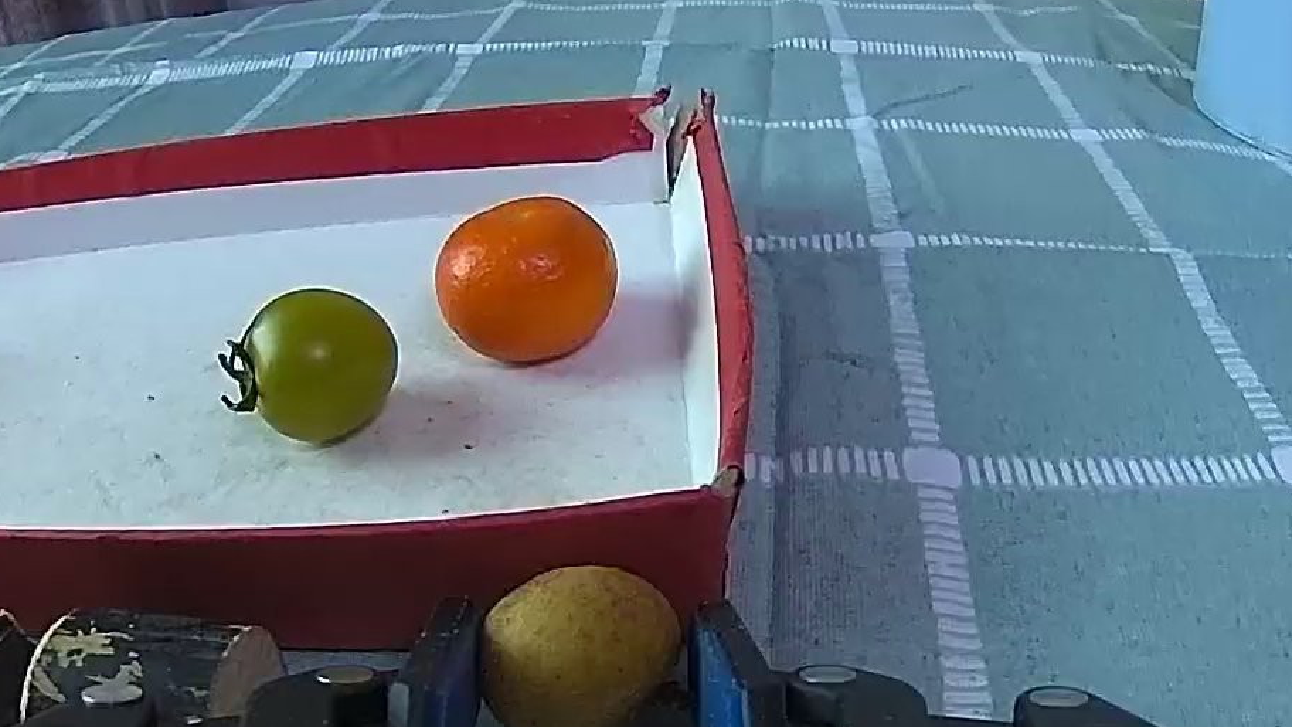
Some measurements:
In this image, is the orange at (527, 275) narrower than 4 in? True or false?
True

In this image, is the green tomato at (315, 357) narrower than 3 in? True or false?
True

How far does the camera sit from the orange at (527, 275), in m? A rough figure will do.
0.25 m

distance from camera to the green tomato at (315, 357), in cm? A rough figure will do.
23 cm

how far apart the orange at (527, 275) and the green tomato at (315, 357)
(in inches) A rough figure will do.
2 in

